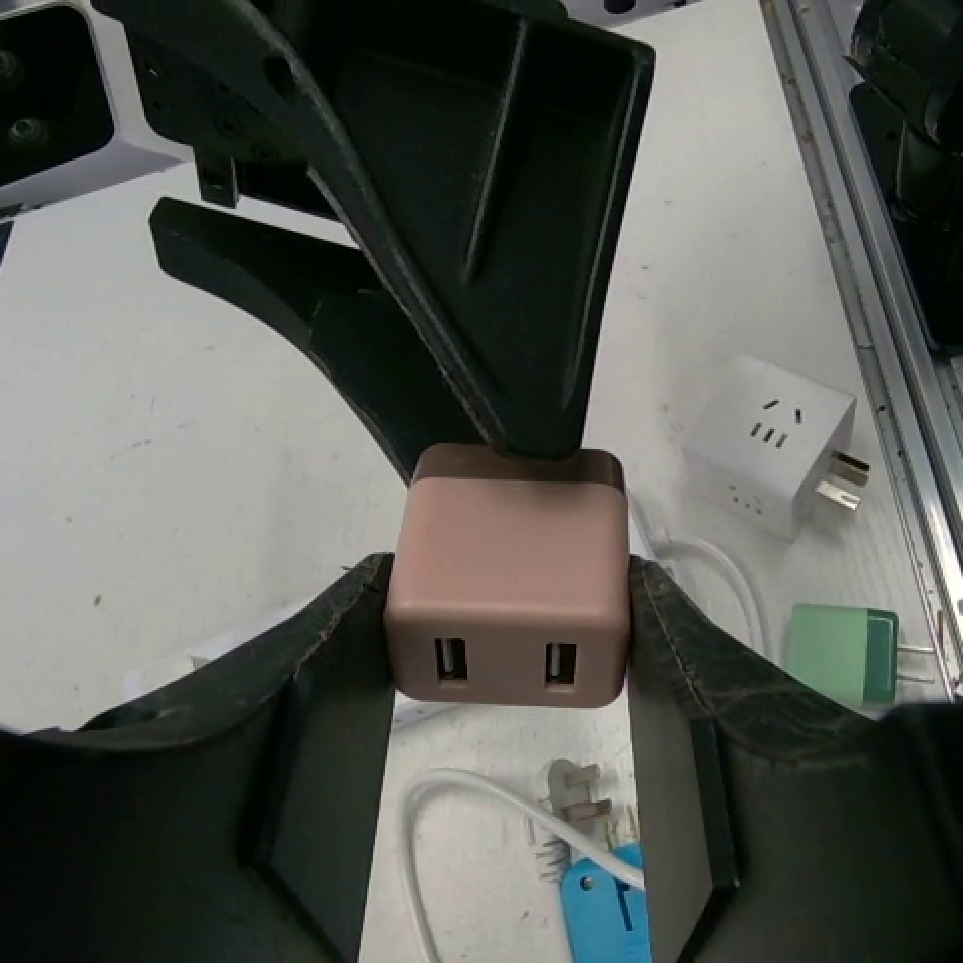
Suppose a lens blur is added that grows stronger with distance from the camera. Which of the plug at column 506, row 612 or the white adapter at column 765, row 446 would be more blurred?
the white adapter
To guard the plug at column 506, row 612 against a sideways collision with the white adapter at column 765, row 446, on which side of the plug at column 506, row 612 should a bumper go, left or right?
right
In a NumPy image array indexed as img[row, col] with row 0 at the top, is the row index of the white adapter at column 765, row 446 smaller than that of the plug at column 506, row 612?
yes
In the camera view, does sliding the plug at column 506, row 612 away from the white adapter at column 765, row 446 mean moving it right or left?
left
